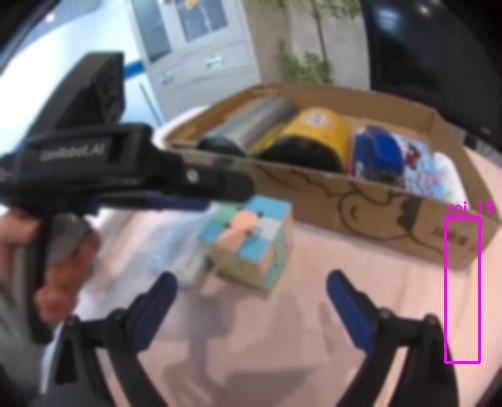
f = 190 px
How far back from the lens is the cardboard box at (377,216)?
15.0 centimeters
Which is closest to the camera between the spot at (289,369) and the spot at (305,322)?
the spot at (289,369)
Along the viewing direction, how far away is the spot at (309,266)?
17.4 centimeters
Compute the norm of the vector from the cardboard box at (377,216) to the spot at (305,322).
11.2 centimeters
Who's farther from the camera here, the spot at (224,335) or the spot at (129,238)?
the spot at (129,238)
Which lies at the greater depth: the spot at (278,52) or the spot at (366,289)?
the spot at (278,52)
